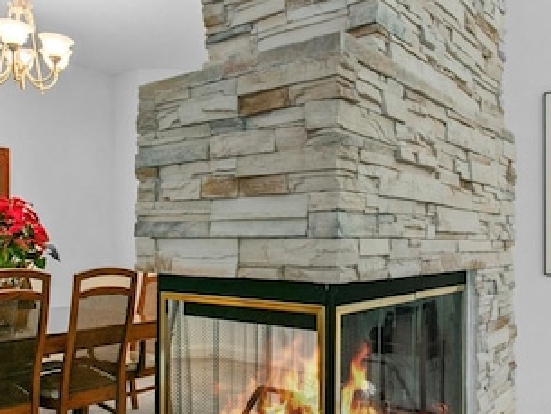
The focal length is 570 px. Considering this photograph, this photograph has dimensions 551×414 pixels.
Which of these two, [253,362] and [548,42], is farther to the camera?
[548,42]

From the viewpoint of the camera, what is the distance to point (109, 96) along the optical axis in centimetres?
563

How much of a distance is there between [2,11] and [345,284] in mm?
3839

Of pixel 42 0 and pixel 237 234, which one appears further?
pixel 42 0

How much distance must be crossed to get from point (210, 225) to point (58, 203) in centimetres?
414

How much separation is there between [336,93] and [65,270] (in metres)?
4.51

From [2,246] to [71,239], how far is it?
103 inches

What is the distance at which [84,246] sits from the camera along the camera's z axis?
5.31 meters

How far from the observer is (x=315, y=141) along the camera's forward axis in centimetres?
125

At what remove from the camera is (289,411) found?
4.60ft

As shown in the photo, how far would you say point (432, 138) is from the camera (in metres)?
1.61

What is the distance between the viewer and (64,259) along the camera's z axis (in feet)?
16.9

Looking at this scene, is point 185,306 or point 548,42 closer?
point 185,306

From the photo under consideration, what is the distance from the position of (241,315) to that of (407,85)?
711 mm

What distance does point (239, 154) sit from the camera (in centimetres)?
138

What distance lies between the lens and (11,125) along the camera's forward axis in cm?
484

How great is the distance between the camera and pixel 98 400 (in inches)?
110

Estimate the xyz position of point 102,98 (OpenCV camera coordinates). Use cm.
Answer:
(-169, -103, 556)

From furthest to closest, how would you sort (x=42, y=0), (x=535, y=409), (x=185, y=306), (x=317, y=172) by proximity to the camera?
(x=42, y=0)
(x=535, y=409)
(x=185, y=306)
(x=317, y=172)

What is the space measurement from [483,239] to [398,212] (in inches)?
26.1

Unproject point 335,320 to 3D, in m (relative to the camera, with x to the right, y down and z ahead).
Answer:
(0.13, 0.25, 1.22)

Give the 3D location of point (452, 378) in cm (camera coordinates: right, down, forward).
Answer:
(57, 56, 181)

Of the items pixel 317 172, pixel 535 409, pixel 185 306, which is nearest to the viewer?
pixel 317 172
